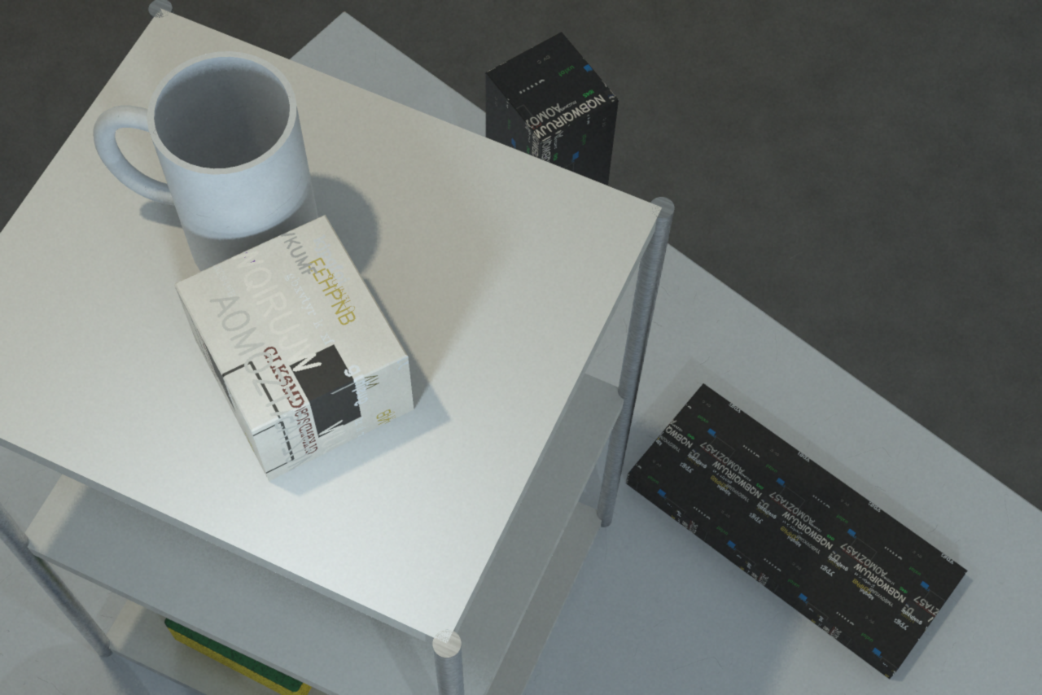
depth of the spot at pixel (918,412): 193.9 cm
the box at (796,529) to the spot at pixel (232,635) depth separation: 26.2 cm
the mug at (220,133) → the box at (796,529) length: 60.8 cm
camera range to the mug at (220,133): 74.8 cm
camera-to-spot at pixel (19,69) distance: 214.5 cm
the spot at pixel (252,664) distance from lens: 109.7 cm
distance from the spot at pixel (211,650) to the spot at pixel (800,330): 107.6 cm
